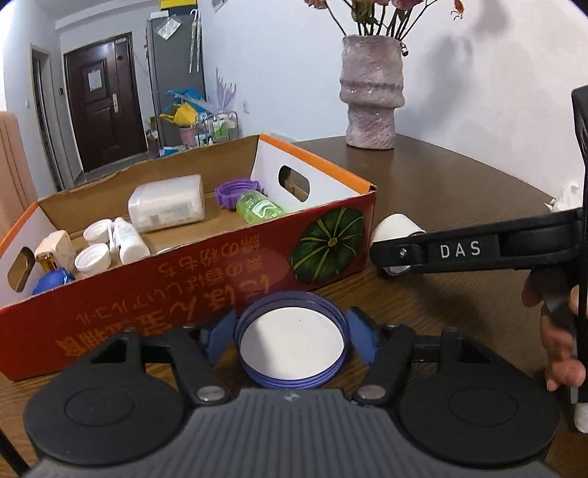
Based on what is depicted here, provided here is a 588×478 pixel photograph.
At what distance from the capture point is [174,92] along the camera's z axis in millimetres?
2036

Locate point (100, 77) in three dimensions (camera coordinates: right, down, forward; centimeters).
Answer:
(-287.8, -251.4, 275.0)

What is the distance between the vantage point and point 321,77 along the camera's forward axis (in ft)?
2.953

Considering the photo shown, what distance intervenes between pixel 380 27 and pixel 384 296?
470 mm

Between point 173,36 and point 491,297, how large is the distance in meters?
2.998

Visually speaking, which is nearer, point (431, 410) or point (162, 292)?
point (431, 410)

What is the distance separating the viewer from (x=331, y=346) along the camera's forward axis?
142mm

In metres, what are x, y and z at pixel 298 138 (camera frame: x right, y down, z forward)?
(0.025, -0.488, 1.185)

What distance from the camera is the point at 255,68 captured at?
1316 mm

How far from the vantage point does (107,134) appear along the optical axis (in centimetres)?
327.2

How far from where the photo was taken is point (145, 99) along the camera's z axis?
10.906ft

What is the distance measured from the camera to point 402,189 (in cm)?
34.3

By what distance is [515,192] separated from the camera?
1.144 ft

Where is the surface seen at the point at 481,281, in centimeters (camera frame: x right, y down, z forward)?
(16.0, 3.0, 19.2)

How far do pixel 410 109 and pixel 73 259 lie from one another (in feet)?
2.485

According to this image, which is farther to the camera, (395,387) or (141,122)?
(141,122)

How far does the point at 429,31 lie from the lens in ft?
1.445

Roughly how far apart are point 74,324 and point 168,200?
172 millimetres

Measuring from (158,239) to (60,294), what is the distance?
6.30 inches

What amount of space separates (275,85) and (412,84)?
0.848m

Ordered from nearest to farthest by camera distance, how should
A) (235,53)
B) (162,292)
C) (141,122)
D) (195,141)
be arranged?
(162,292) < (235,53) < (195,141) < (141,122)

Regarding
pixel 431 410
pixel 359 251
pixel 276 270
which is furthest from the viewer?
pixel 359 251

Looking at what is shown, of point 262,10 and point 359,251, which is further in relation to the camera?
point 262,10
